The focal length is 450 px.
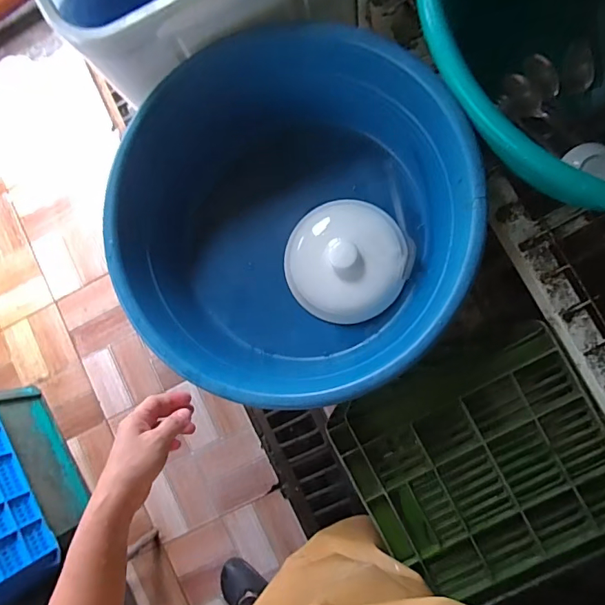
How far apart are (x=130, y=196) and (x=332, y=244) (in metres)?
0.299

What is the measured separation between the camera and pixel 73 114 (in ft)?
4.506

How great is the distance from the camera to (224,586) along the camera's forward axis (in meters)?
1.151

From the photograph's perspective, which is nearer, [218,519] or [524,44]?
[524,44]

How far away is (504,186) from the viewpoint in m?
0.605

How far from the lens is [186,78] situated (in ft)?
2.087

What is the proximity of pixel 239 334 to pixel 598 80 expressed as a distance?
0.607m

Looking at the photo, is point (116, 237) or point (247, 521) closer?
point (116, 237)

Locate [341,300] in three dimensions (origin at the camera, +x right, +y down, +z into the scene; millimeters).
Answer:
(62, 1, 687)

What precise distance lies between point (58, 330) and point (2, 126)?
2.077 ft

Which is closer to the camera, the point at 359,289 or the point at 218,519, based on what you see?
the point at 359,289

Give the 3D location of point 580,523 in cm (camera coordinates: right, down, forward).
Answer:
(37.2, 29.6, 56.4)

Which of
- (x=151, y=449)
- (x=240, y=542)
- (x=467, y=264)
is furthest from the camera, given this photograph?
(x=240, y=542)

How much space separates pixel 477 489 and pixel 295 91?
0.627m

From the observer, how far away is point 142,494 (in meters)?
0.428

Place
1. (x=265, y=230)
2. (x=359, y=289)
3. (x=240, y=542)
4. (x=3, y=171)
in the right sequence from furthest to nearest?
(x=3, y=171), (x=240, y=542), (x=265, y=230), (x=359, y=289)

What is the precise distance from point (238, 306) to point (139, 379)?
0.690m

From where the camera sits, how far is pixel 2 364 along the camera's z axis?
1.344 m

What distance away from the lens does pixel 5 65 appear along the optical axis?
1408 mm

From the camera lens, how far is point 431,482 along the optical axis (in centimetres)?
60.1

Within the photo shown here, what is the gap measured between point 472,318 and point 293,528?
0.733 m

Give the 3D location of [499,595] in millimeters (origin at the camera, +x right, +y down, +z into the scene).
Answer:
(268, 399, 570)

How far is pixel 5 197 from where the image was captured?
138.1 centimetres
